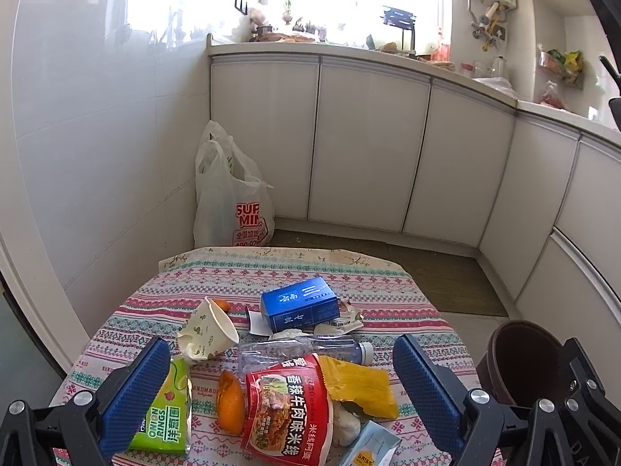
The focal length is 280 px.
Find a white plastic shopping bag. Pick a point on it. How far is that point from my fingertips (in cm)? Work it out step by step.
Where the fingertips would meet: pixel (281, 335), depth: about 13.1 cm
White plastic shopping bag: pixel (229, 194), depth: about 86.1 cm
Ahead = object depth - fingertip depth = 86.1 - 13.1 = 73.0 cm
Right of the fingertips: about -16.9 cm
Down from the fingertips: about -25.4 cm
Straight-line distance = sqrt(ahead^2 + right^2 + down^2) = sqrt(73.0^2 + (-16.9)^2 + (-25.4)^2) = 79.1 cm
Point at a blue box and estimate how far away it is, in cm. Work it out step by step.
Pixel: (301, 302)
Opposite edges: (262, 316), (336, 295)
Apparent size = sqrt((336 - 262)^2 + (316 - 295)^2) = 77 px
Real size: about 11.4 cm
Depth = focal length * real size / apparent size = 280 * 11.4 / 77 = 41.5 cm
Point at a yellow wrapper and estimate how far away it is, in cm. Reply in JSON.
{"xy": [361, 386], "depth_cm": 27.8}
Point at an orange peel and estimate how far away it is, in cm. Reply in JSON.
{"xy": [230, 404], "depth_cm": 28.8}
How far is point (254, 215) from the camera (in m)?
0.920
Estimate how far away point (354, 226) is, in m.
1.089
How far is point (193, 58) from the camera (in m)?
0.680
